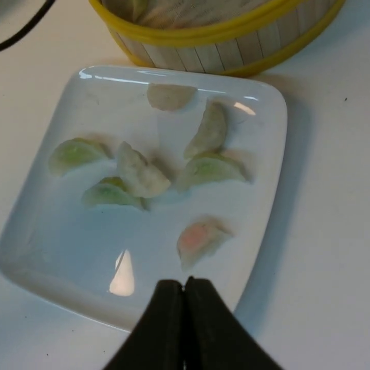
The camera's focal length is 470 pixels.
- Give an estimate of the overall length of the pinkish dumpling @ (197, 239). (Unit: cm) Round it.
- About 4 centimeters
- Tell me if the pinkish dumpling @ (197, 239) would slide into a 6 centimeters opening without touching the sides. Write 1 for yes and 0 for no.
- 1
- How far into the scene is the pinkish dumpling @ (197, 239), counting from the camera, in cm? Round it.
- About 39 centimeters
